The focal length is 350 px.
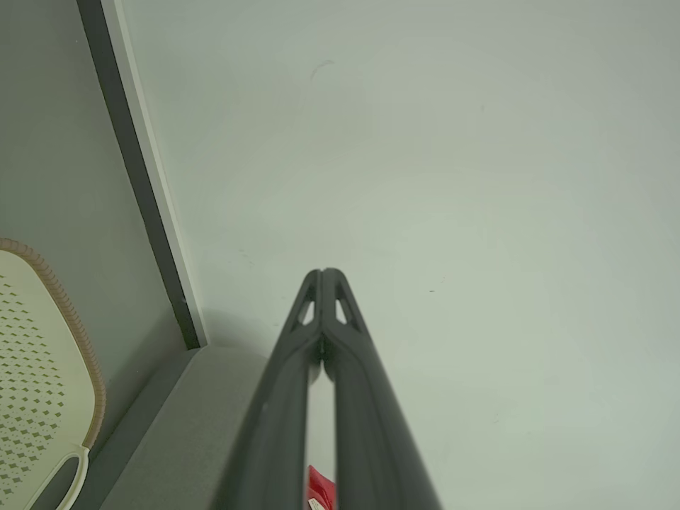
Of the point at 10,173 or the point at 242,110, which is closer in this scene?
the point at 10,173

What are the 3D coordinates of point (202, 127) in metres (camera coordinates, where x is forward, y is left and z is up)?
(0.544, 0.224, 0.209)

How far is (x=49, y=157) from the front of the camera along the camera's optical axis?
17.21 inches

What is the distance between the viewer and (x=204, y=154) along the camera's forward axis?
1.862ft

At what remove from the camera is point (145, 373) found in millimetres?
663

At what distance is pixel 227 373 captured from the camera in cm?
61.6

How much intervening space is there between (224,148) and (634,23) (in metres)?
0.569

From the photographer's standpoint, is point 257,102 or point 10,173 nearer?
point 10,173

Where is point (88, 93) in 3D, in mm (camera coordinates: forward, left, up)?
(487, 385, 248)

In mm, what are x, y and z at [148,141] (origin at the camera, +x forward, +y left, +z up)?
(570, 333, 198)

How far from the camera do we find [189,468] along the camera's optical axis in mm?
503

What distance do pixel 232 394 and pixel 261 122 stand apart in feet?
1.498

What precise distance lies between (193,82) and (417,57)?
327mm

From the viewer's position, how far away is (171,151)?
0.578m

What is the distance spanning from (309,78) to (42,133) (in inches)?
14.63

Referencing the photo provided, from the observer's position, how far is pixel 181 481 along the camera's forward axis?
490 millimetres

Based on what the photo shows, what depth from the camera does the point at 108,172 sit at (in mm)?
553

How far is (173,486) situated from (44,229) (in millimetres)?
410

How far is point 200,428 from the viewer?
54.5 cm

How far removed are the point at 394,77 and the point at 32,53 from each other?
0.468 m

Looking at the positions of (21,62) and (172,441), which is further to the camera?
(172,441)
